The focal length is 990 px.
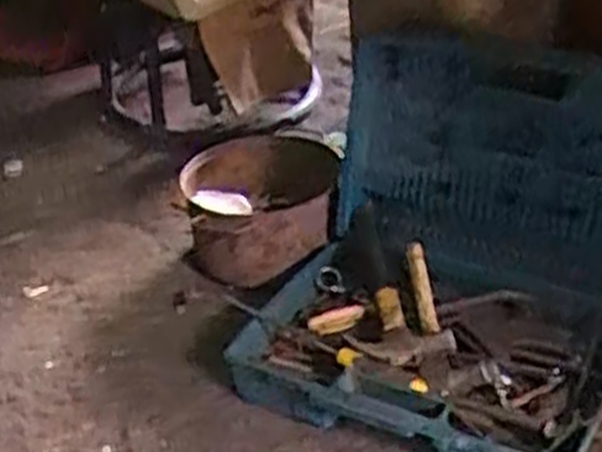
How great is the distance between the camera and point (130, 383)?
3.882 ft

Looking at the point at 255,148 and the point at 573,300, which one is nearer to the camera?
the point at 573,300

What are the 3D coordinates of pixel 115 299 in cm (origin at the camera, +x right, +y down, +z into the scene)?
(-25.3, 10.0, 133.5)

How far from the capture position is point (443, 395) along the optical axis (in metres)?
1.062

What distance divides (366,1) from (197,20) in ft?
1.143

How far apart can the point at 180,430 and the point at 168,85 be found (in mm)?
895

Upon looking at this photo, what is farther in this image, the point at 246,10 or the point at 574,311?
the point at 246,10

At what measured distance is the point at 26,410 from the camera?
1128mm

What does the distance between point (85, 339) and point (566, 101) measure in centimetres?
66.5

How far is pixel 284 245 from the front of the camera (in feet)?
4.303

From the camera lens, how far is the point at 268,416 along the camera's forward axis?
1131 mm

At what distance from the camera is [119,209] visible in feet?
5.368

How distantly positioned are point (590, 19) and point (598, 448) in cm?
49.6

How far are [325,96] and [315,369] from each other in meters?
0.836

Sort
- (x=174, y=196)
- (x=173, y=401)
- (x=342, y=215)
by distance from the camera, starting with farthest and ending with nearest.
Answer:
(x=174, y=196), (x=342, y=215), (x=173, y=401)

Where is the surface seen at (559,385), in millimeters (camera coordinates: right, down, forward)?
(290, 180, 1114)

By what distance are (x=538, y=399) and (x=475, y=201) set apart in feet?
0.915

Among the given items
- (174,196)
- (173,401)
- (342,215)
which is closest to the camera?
(173,401)

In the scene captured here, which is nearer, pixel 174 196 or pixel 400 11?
pixel 400 11

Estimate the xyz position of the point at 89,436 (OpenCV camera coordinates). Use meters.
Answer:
(-0.244, 0.242, 1.120)

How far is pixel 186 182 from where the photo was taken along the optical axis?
1.372 m

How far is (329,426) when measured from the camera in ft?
3.621

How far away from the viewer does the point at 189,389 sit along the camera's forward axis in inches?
45.94
